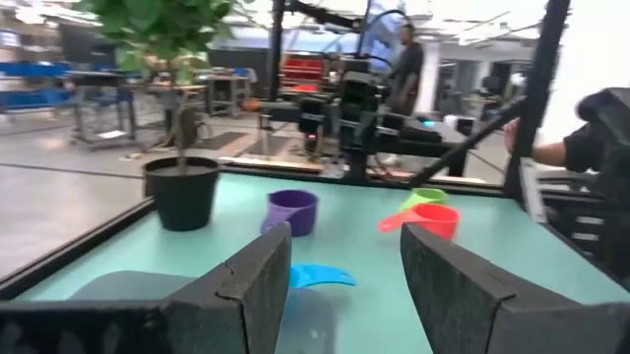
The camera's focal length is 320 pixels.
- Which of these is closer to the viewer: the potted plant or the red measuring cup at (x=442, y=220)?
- I'd say the potted plant.
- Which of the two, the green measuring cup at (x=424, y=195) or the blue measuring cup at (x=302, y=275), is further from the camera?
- The green measuring cup, I'd say.
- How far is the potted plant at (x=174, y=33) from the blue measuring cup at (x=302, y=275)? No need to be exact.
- Estimated: 0.33m.
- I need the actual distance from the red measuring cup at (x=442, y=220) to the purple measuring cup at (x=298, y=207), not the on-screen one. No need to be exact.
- Best guess: 0.24m.
